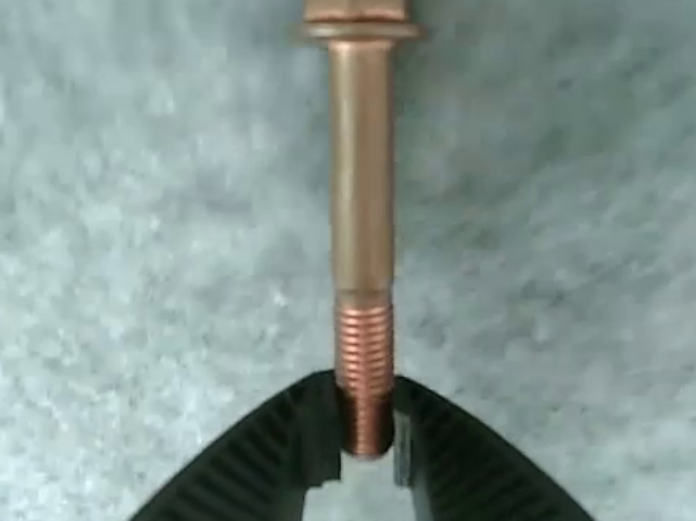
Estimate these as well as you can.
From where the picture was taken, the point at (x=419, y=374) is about 0.159 m away.
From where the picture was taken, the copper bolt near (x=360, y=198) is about 0.107 m away.
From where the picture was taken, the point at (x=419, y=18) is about 0.111 m away.
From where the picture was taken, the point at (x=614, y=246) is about 0.134 m away.
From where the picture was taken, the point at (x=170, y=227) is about 0.139 m away.
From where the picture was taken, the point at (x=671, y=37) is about 0.110 m away.
